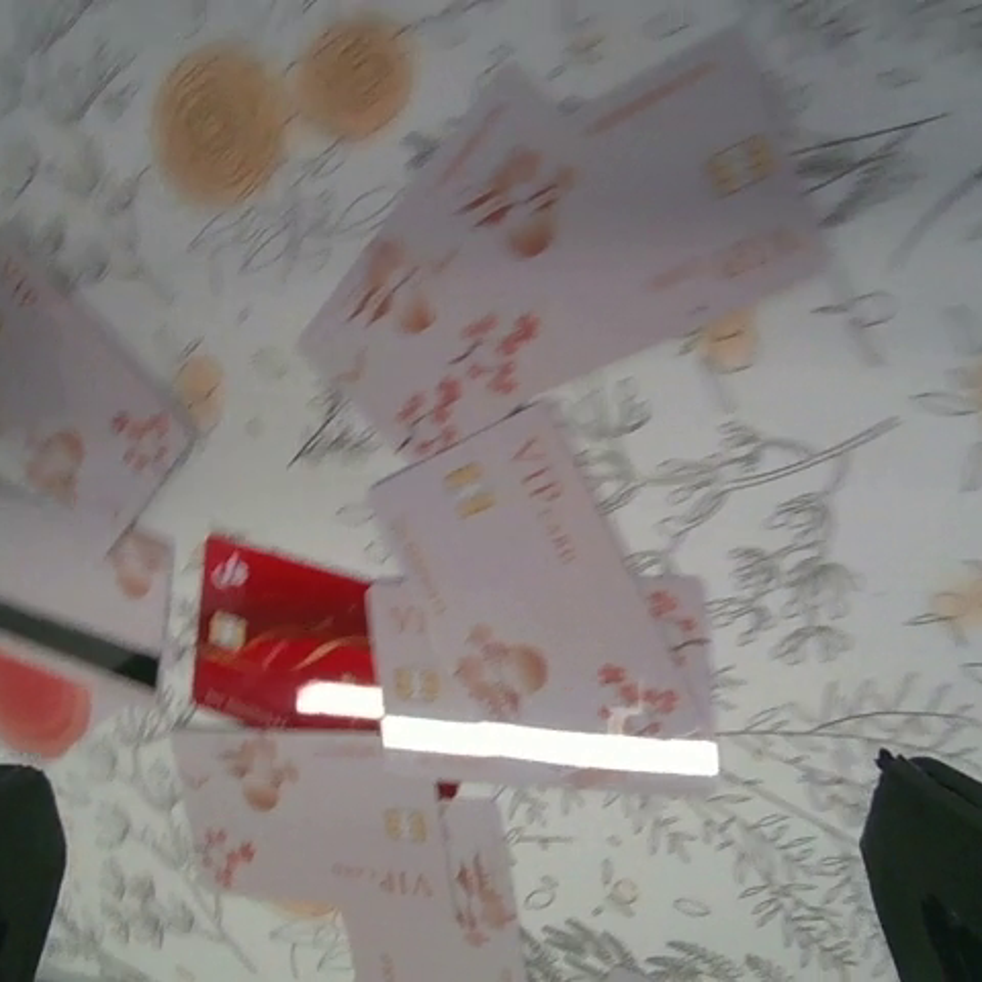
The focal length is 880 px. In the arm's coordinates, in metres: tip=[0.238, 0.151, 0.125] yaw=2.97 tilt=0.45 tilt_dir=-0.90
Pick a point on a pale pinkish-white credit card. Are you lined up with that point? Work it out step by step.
Pale pinkish-white credit card: at (549, 684)
Going straight down, the gripper lands at: (651, 571)
Error right in the image ≈ -0.024 m
Error up in the image ≈ -0.031 m
Image right, in the arm's axes = (cos(yaw), sin(yaw)) = (cos(2.97), sin(2.97)) = (-0.985, 0.171)
Image up, in the arm's axes = (-sin(yaw), cos(yaw)) = (-0.171, -0.985)
Move = error right × image right + error up × image up = -0.024 × (-0.985, 0.171) + (-0.031) × (-0.171, -0.985) = (0.029, 0.026) m
Goal = tip + move = (0.238, 0.151) + (0.029, 0.026) = (0.267, 0.177) m
Distance to move = √(0.029² + 0.026²) = 0.039 m
Lined up (within 0.02 m)? 0.039 ≥ 0.02, so no
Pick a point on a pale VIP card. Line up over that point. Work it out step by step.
Pale VIP card: at (694, 219)
Going straight down, the gripper lands at: (651, 571)
Error right in the image ≈ 0.009 m
Error up in the image ≈ 0.079 m
Image right, in the arm's axes = (cos(yaw), sin(yaw)) = (cos(2.97), sin(2.97)) = (-0.985, 0.171)
Image up, in the arm's axes = (-sin(yaw), cos(yaw)) = (-0.171, -0.985)
Move = error right × image right + error up × image up = 0.009 × (-0.985, 0.171) + 0.079 × (-0.171, -0.985) = (-0.022, -0.076) m
Goal = tip + move = (0.238, 0.151) + (-0.022, -0.076) = (0.216, 0.075) m
Distance to move = √((-0.022)² + (-0.076)²) = 0.079 m
Lined up to begin with (within 0.02 m)? 0.079 ≥ 0.02, so no
